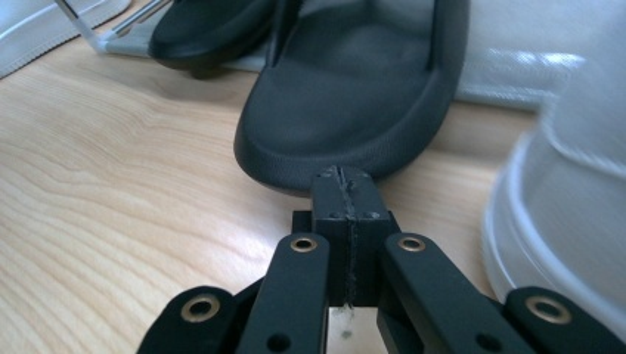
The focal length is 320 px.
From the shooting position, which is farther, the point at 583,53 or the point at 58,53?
the point at 58,53

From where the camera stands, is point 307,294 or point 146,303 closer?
point 307,294

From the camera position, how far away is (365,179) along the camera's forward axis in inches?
3.72

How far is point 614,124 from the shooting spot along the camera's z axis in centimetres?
5.9

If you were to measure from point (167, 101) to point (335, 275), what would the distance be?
0.711 ft

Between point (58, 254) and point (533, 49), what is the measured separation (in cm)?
29.1

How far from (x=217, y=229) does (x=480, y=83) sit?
160 millimetres

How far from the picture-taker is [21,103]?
298 mm

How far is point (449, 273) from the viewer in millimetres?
62

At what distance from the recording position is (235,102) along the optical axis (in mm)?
223

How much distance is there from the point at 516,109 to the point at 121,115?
0.867 ft

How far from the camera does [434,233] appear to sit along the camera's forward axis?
133 millimetres

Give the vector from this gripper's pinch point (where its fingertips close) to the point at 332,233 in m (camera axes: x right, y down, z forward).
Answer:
(-0.004, 0.007, -0.035)

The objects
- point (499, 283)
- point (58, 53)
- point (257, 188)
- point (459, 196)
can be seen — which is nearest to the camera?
point (499, 283)

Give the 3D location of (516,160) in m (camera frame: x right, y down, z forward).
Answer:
(0.060, -0.005, 0.094)

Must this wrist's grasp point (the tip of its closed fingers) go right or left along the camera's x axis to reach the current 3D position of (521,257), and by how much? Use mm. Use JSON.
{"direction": "right", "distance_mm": 49}

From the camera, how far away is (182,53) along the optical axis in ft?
0.715

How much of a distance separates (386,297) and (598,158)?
2.04 inches

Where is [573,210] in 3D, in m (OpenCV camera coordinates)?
(0.058, 0.007, 0.070)

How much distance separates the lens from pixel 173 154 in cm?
20.3

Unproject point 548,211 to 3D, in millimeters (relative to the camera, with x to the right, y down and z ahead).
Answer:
(57, 9, 77)

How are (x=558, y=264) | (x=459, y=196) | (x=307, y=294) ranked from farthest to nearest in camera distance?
(x=459, y=196), (x=558, y=264), (x=307, y=294)

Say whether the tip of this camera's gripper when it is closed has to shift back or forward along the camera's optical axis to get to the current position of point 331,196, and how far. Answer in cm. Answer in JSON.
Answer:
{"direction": "back", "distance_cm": 2.6}

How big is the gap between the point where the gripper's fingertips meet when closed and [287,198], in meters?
0.054

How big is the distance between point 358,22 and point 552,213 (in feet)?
0.492

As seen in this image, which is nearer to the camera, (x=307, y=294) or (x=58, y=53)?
(x=307, y=294)

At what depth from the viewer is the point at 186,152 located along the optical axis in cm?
20.1
